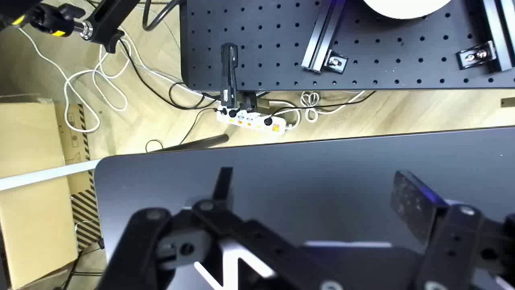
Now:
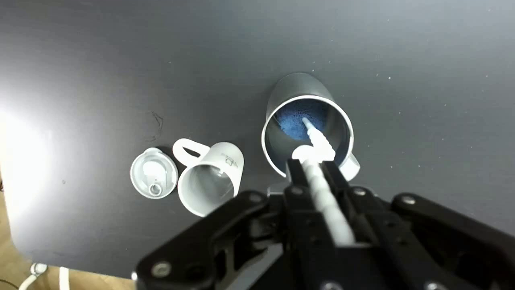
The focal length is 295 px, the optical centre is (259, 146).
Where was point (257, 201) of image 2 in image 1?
on the gripper
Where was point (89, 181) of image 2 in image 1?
out of view
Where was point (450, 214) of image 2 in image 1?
on the gripper
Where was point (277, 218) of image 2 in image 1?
on the gripper
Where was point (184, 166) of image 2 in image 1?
out of view
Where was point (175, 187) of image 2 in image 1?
out of view
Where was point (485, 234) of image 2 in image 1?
on the gripper
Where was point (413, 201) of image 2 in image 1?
on the gripper
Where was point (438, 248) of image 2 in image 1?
on the gripper
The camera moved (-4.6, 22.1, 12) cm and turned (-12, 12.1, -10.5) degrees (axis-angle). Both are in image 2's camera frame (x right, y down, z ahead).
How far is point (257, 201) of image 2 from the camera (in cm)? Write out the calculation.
In image 1: it moves with the camera, so can't triangulate
Estimated depth ≈ 11.7 cm
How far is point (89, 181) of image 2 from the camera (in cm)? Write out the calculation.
In image 1: out of view, so can't triangulate
Estimated depth ≈ 57.8 cm
